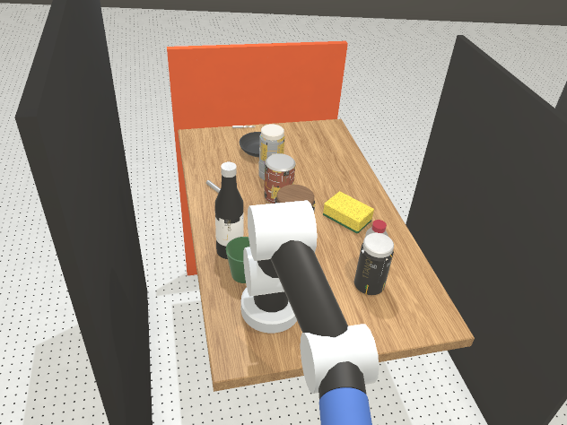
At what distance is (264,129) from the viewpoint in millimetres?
1309

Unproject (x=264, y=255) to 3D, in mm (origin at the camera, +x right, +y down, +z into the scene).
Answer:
(-31, 69, 834)

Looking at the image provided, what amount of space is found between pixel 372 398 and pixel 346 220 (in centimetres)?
74.9

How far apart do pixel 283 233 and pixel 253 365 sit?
0.936 feet

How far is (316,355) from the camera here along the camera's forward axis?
2.504 feet

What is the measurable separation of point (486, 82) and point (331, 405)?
3.594ft

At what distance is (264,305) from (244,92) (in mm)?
816

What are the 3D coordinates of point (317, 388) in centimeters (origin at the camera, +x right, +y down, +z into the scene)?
(5.0, 25.9, 76.8)

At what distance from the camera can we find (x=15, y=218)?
7.393ft

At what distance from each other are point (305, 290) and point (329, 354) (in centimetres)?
10.1

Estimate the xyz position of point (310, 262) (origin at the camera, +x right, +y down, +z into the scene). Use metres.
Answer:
(0.043, 0.078, 0.822)

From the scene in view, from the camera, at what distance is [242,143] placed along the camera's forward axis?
1.487 m

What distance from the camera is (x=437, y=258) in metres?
1.847

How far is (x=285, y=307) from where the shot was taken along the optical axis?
1016 mm

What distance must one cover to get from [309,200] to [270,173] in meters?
0.190

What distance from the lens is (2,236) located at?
7.105 feet

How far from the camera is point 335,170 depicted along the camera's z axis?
1441 millimetres

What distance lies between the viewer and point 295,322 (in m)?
1.027
